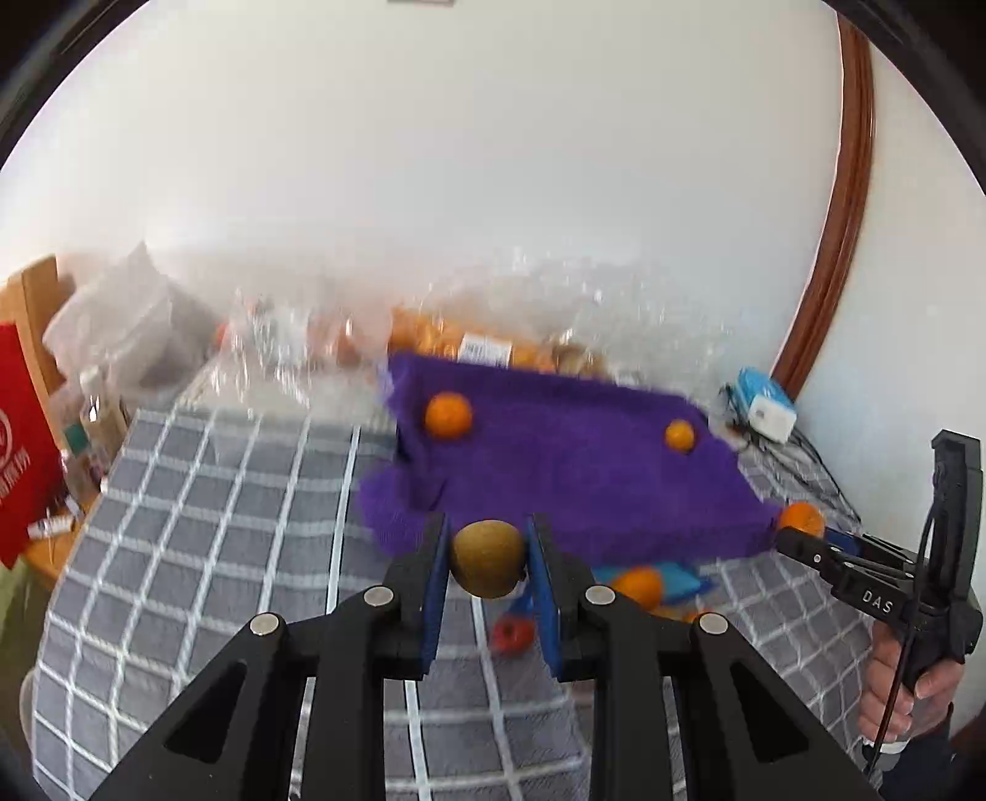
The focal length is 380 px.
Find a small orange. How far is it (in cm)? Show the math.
Pixel: (450, 413)
Opposite edges: (424, 415), (472, 415)
Apparent size = 472 − 424 = 48 px
Physical size ≈ 3.9 cm
Depth = focal length × physical size / apparent size = 380 × 3.9 / 48 = 30.9 cm
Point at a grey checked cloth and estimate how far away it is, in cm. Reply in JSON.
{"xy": [224, 518], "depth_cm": 20.7}
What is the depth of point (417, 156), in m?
0.38
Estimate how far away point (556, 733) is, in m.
0.15
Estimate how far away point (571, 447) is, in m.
0.35
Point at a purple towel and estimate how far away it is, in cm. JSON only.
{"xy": [577, 451], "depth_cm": 34.4}
